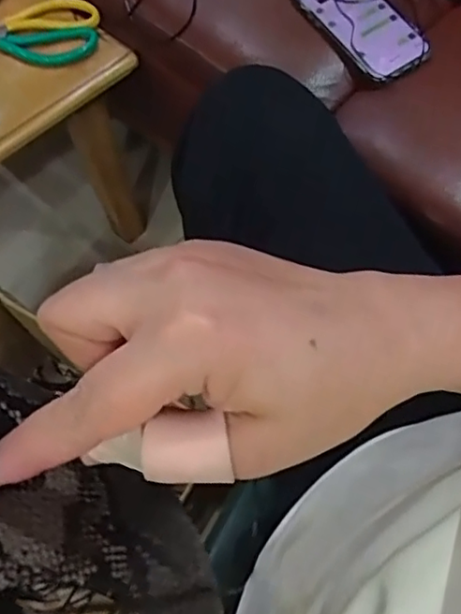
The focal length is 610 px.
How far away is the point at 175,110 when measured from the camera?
0.780m

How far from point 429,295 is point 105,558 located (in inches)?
6.31

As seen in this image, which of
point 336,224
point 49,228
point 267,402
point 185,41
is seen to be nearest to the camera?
point 267,402

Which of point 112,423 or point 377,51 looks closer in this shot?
point 112,423

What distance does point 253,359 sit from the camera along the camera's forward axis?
0.597ft

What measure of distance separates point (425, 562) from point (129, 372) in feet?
0.475

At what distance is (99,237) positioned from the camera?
105.1cm

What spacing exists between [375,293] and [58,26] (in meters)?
0.642

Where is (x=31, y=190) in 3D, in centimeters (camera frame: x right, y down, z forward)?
(-35.4, -21.2, 111.4)

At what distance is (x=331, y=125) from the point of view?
519 millimetres

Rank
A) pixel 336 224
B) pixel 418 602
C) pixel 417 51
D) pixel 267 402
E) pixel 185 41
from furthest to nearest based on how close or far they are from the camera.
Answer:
pixel 185 41, pixel 417 51, pixel 336 224, pixel 418 602, pixel 267 402

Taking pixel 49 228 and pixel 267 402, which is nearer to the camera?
pixel 267 402

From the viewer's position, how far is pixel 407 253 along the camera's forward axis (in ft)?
1.677

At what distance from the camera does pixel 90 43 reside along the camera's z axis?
0.716m

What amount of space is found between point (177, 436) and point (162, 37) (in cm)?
60.0

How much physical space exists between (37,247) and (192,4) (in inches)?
21.83

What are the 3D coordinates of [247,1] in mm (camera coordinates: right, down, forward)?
(20, -351, 670)

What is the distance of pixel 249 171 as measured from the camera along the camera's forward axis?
53.2 centimetres

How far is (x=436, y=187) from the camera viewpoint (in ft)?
1.763

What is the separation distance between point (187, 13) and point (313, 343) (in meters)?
0.605

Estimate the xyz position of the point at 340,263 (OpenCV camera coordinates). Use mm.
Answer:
(100, -40, 540)

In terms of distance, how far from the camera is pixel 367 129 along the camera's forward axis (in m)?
0.626
